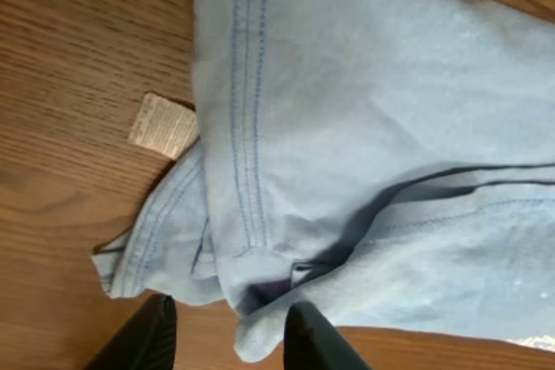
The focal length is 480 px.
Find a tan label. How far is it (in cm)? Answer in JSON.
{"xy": [165, 130], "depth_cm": 19.8}
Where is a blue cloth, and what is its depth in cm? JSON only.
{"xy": [433, 179], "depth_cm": 20.0}
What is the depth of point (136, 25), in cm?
17.1
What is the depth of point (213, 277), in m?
0.25
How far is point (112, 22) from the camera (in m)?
0.17
